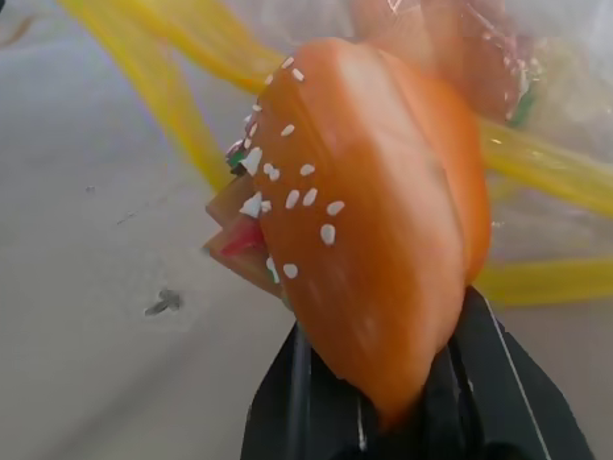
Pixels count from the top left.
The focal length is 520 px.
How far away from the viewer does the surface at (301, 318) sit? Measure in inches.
2.6
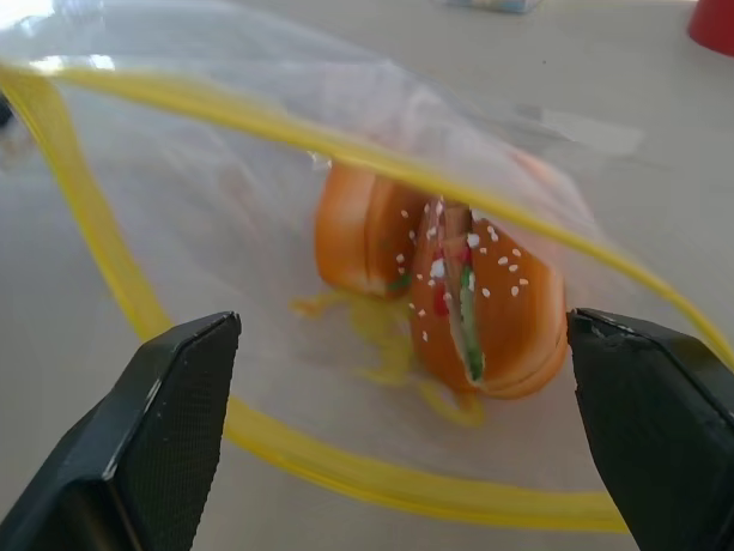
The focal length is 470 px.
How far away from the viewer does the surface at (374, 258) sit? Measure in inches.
7.0
